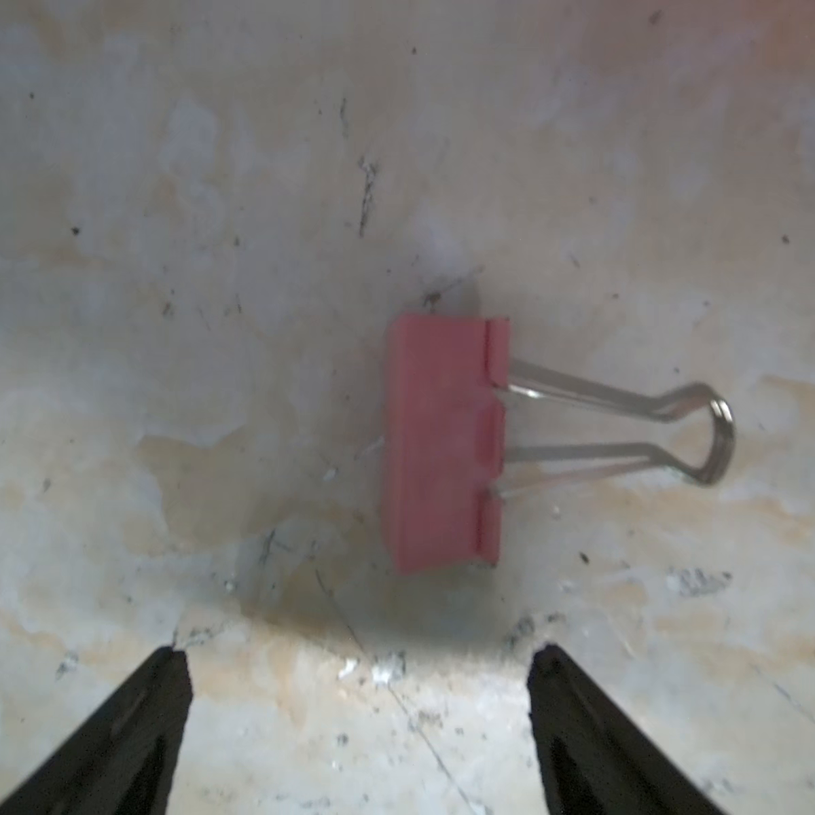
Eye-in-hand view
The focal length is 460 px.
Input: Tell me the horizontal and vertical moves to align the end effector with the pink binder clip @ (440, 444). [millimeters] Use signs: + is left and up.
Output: [-16, 37]
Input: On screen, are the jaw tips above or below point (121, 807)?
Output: above
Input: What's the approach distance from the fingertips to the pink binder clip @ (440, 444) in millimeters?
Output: 22
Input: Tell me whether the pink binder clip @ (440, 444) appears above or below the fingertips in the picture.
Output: above
